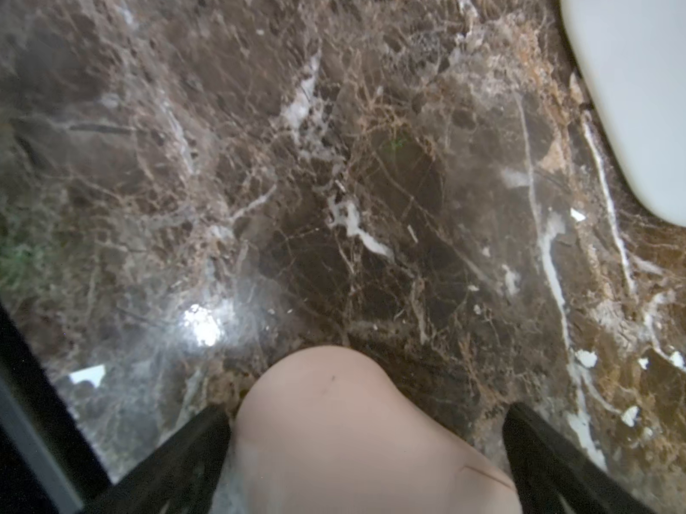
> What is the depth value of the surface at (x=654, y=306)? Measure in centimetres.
13.3
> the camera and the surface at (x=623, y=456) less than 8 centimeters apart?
nope
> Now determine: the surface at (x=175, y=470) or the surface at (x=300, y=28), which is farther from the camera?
surface at (x=300, y=28)
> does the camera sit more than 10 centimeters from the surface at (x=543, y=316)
yep
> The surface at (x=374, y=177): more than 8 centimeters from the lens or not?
yep
